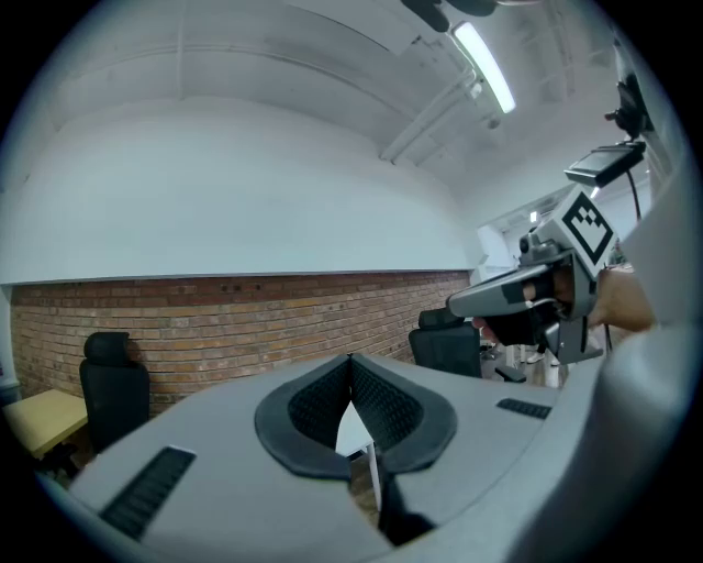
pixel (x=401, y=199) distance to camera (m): 1.63
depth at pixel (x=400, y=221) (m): 1.52
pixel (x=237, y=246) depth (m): 0.75
